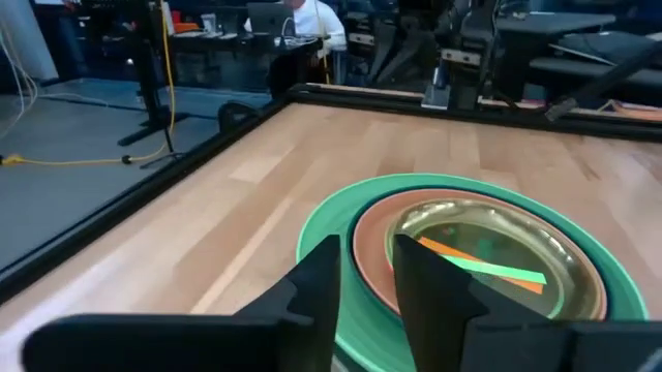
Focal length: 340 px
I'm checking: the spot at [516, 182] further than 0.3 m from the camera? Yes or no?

Yes

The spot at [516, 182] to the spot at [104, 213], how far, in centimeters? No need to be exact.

49

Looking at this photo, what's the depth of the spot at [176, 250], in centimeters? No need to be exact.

32

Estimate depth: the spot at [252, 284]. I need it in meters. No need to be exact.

0.28

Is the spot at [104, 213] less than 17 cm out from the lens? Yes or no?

No

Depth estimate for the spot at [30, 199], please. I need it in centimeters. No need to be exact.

179

